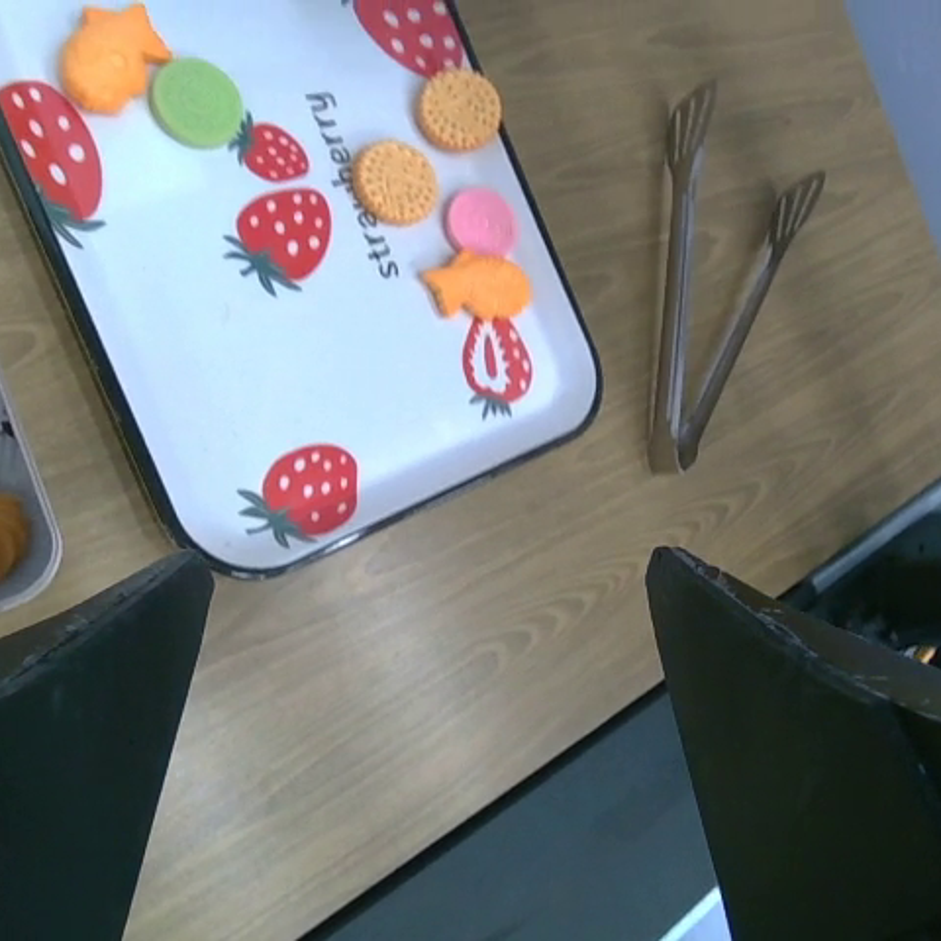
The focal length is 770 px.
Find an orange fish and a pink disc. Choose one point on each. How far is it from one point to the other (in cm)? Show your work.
Orange fish: pixel (487, 285), depth ≈ 42.9 cm
Pink disc: pixel (477, 216), depth ≈ 44.1 cm
Offset in the image plane ≈ 4.3 cm
Depth offset = 44.1 - 42.9 = 1.2 cm
Distance = sqrt(offset in the image plane^2 + depth offset^2) = sqrt(4.3^2 + 1.2^2) = 4.5 cm
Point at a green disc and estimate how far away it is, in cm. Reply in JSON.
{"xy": [195, 99], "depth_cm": 37.6}
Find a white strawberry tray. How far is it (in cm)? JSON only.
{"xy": [298, 400], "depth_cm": 38.6}
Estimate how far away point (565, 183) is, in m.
0.49
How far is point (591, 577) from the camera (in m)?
0.46
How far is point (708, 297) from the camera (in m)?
0.54
